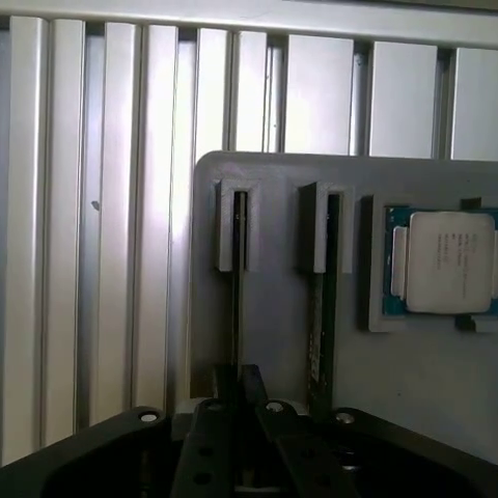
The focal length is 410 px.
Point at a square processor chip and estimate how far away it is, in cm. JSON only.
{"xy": [444, 254], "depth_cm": 16.8}
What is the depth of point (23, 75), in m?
0.18
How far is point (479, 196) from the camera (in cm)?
18.2
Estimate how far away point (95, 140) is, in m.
0.18
